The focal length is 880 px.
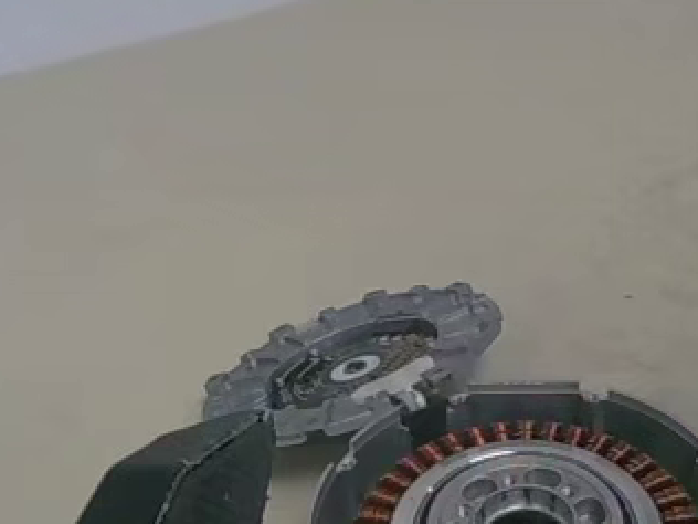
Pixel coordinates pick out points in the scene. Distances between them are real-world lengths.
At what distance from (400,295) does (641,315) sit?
0.083m

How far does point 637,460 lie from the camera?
0.628 ft

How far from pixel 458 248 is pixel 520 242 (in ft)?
0.081

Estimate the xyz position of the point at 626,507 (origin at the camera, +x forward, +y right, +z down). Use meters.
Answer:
(0.179, 0.060, 0.053)

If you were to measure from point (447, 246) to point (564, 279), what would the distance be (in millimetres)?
55

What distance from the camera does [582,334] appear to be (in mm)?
282

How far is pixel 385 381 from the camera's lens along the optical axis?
0.232m

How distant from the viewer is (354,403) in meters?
0.227

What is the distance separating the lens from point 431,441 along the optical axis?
0.213 metres

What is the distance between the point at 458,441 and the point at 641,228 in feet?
0.567

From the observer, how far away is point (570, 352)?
0.274 meters

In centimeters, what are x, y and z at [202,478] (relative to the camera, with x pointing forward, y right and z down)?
(7.9, -1.3, 2.0)

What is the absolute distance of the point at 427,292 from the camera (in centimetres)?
27.3

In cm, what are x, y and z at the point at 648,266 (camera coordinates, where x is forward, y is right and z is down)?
(31.4, 11.2, 0.1)

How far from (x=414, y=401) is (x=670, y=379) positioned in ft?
0.286

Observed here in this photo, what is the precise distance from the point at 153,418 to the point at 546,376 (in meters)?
0.124

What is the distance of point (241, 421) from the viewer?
9.7cm

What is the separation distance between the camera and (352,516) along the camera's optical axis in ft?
0.655
